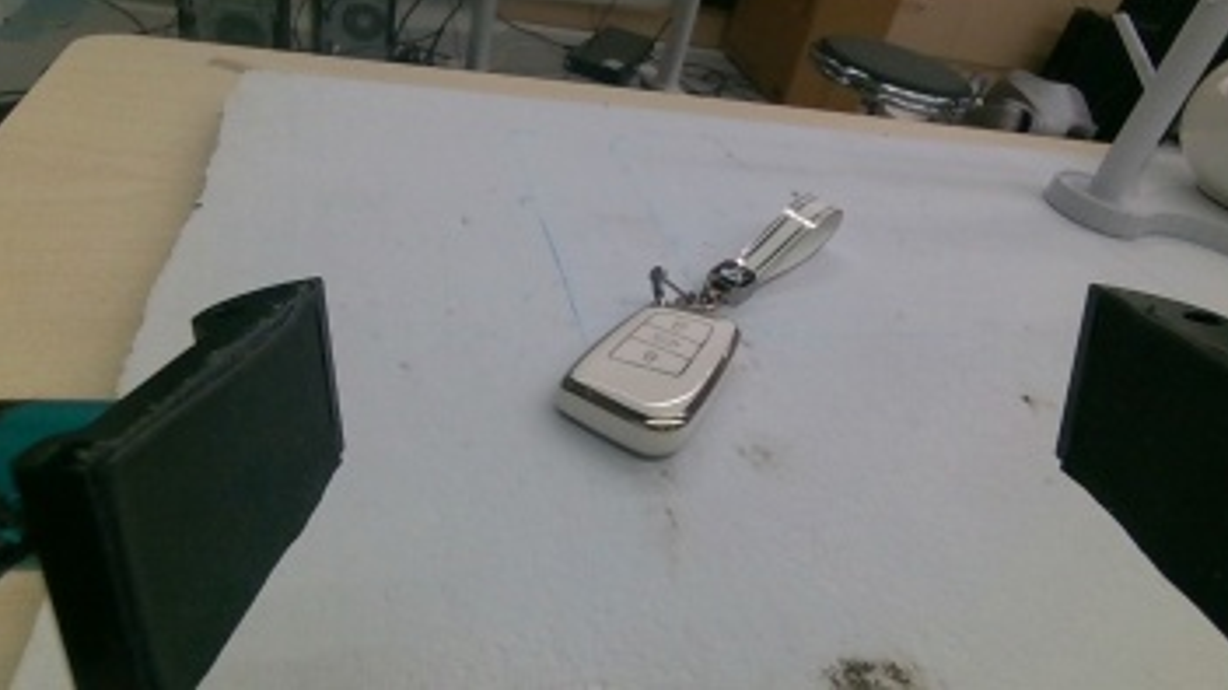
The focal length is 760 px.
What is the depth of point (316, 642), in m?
0.161
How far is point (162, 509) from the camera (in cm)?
5.8
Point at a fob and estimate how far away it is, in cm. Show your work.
Pixel: (641, 383)
Edges: (598, 343), (703, 398)
Apparent size = √((703 − 598)² + (398 − 343)²) = 119 px
True size ≈ 3.7 cm
Distance = focal length × true size / apparent size = 760 × 3.7 / 119 = 23.6 cm
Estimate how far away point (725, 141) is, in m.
0.440
